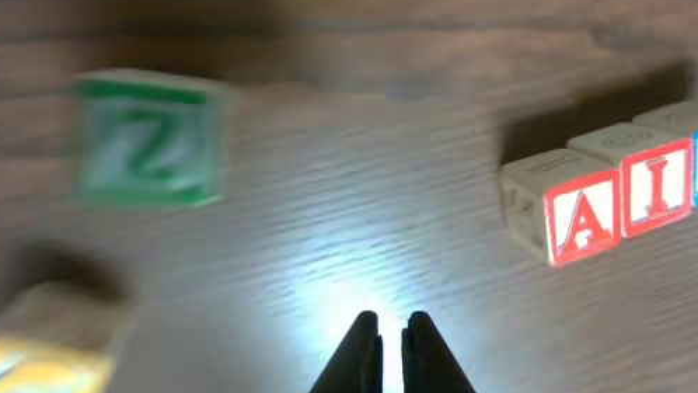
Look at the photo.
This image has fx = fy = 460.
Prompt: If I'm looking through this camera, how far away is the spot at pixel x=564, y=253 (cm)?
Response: 15.0

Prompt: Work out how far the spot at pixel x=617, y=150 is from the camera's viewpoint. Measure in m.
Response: 0.149

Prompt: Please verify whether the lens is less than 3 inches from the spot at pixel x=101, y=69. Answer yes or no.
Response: no

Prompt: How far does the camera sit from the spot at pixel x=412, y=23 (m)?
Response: 0.146

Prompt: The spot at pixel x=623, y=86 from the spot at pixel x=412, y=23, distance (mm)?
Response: 90

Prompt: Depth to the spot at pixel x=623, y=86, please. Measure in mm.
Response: 168

